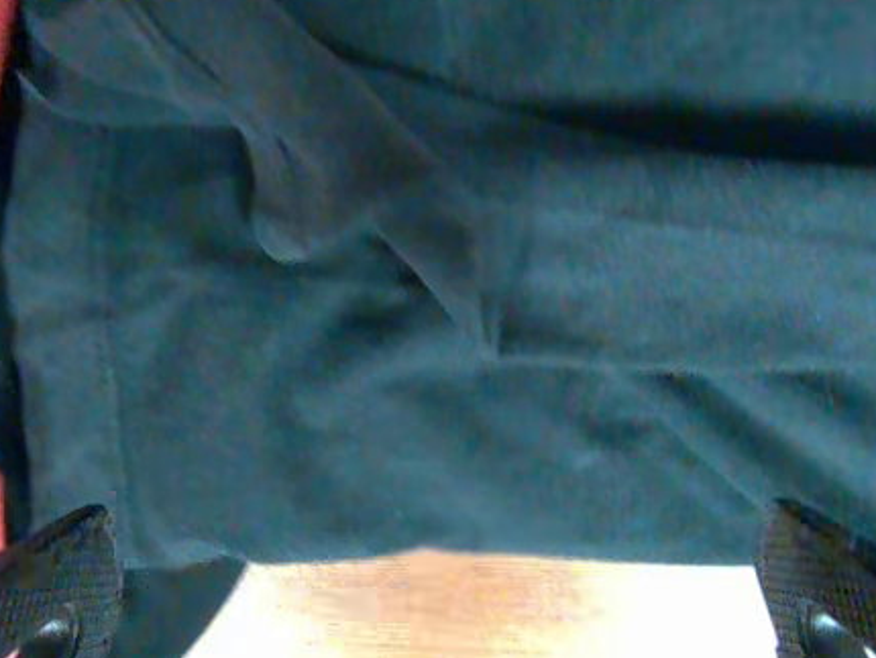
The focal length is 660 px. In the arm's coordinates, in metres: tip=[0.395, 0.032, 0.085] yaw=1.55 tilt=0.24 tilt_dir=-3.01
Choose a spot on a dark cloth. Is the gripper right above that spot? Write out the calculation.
Dark cloth: pixel (565, 286)
Going straight down, the gripper lands at: (451, 370)
Offset right in the image ≈ 0.025 m
Offset up in the image ≈ 0.026 m
Image right, in the arm's axes = (cos(yaw), sin(yaw)) = (cos(1.55), sin(1.55)) = (0.021, 1.000)
Image up, in the arm's axes = (-sin(yaw), cos(yaw)) = (-1.000, 0.021)
Move = offset right × image right + offset up × image up = 0.025 × (0.021, 1.000) + 0.026 × (-1.000, 0.021) = (-0.025, 0.026) m
Target = tip + move = (0.395, 0.032) + (-0.025, 0.026) = (0.370, 0.058) m
Distance to move = √((-0.025)² + 0.026²) = 0.036 m
Lined up (within 0.02 m)? 0.036 ≥ 0.02, so no
